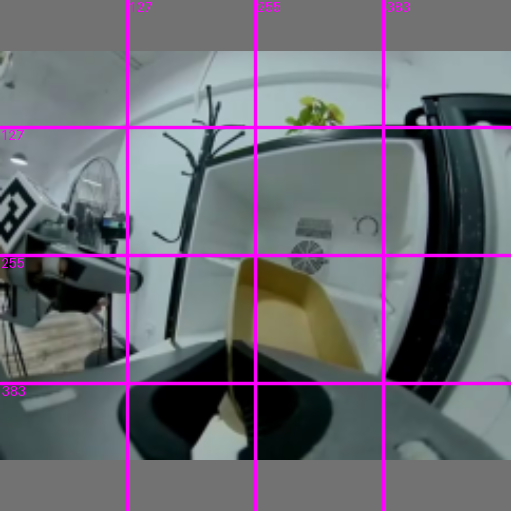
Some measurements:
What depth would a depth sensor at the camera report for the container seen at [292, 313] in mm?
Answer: 188 mm.
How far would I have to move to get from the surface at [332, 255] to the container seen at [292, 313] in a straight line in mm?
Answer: 244 mm.
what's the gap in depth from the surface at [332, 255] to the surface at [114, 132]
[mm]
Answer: 968 mm.
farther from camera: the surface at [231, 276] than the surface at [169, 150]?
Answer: No.
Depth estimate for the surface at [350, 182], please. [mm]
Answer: 279 mm.
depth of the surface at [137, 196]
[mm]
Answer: 1134 mm.
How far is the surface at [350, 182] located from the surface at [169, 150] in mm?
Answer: 1260 mm.
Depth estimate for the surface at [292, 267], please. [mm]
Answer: 428 mm.
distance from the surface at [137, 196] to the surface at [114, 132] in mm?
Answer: 1245 mm.
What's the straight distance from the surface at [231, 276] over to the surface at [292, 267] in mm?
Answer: 168 mm.
